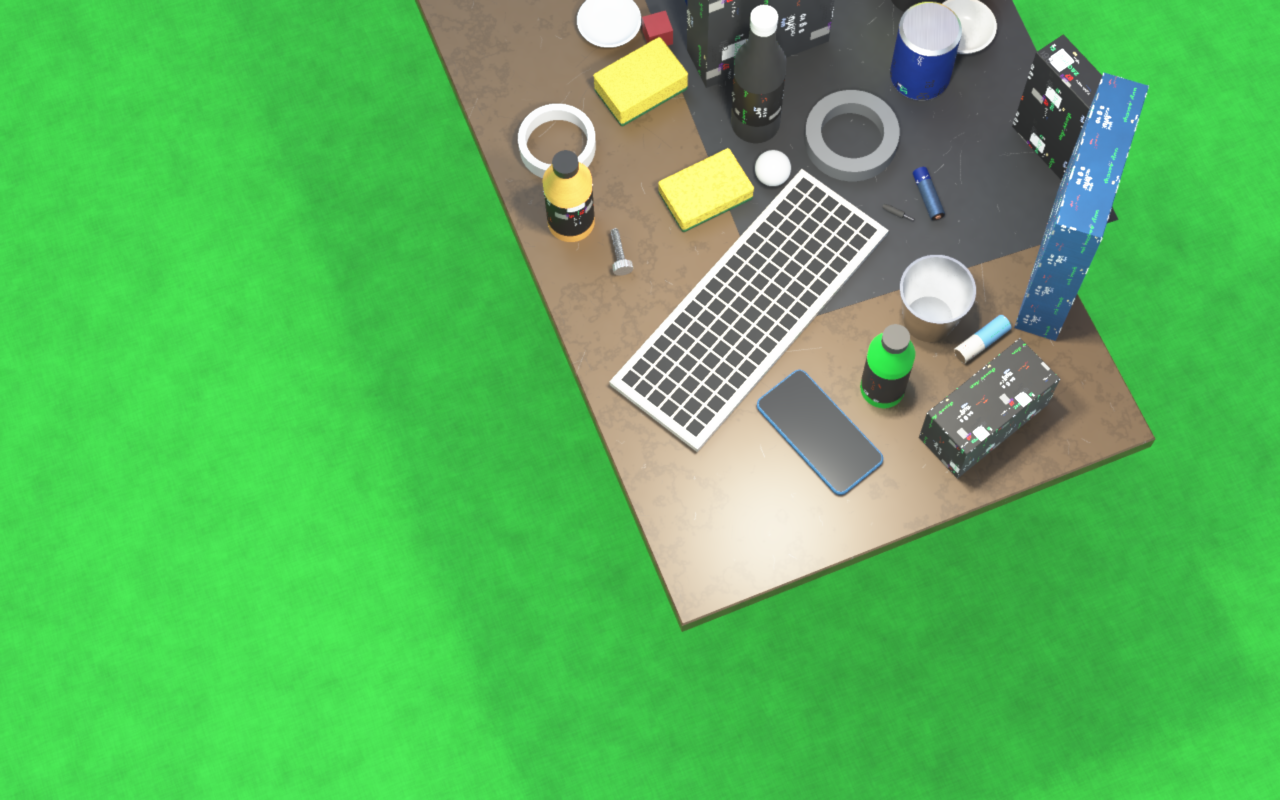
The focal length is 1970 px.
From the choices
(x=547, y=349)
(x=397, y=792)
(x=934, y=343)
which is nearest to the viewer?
(x=934, y=343)

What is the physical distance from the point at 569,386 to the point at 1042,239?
982 millimetres

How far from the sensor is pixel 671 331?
228.4 centimetres

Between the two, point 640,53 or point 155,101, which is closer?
point 640,53

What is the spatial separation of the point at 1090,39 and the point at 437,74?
43.37 inches

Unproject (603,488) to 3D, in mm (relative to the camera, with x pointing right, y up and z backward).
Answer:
(-56, -136, -3038)

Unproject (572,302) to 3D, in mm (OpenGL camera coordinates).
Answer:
(-79, 115, -2319)

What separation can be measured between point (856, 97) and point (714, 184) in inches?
8.31

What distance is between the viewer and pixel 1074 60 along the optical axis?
223.7 centimetres

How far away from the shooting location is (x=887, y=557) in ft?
9.813

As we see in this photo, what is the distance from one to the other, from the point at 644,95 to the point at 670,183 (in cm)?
11.9

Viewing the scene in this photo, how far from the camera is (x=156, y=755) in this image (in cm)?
289.2

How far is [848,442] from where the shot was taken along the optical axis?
224.0 cm

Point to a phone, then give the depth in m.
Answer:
[819, 432], 2.245 m

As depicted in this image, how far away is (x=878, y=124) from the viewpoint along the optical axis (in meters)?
2.394

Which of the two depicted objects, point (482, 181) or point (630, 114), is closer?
point (630, 114)

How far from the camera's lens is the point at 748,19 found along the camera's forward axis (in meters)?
2.320

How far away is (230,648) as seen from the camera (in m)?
2.951
